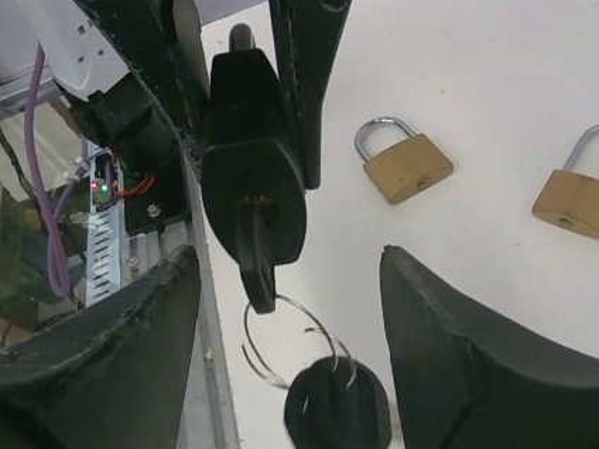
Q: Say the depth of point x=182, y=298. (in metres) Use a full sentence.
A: The distance between the camera and point x=182, y=298 comes out to 0.120 m.
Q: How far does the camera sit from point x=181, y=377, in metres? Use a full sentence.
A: From the viewpoint of this photo, point x=181, y=377 is 0.121 m away.
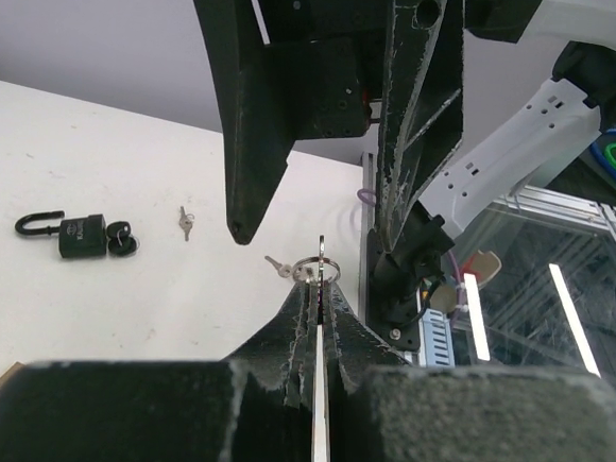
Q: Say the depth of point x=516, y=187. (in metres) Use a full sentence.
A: The distance between the camera and point x=516, y=187 comes out to 0.803 m.
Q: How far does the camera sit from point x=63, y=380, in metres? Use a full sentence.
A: From the viewpoint of this photo, point x=63, y=380 is 0.033 m away.
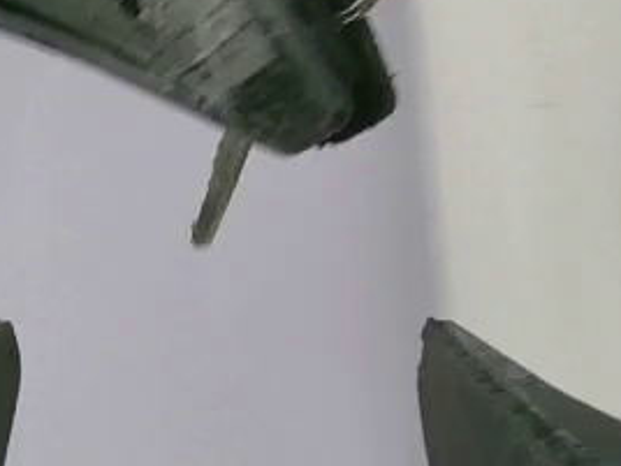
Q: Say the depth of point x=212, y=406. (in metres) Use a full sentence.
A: The distance between the camera and point x=212, y=406 comes out to 0.702 m.
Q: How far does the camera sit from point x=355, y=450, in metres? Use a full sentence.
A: From the viewpoint of this photo, point x=355, y=450 is 0.716 m away.
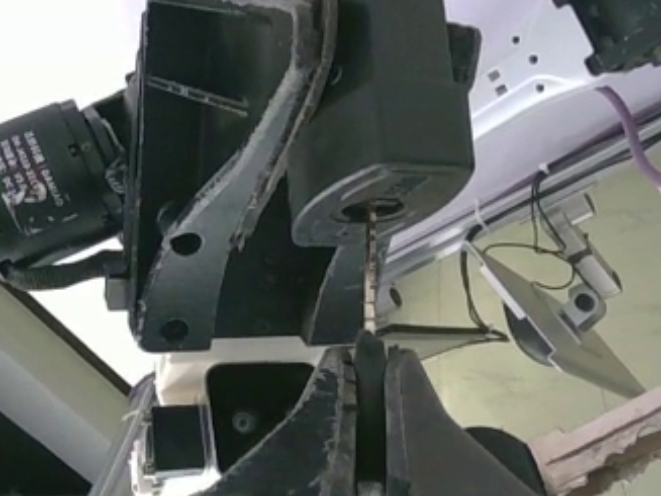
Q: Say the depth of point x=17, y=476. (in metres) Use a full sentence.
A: The distance between the camera and point x=17, y=476 comes out to 2.177 m.
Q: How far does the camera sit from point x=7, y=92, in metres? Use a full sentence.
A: From the viewpoint of this photo, point x=7, y=92 is 0.926 m away.
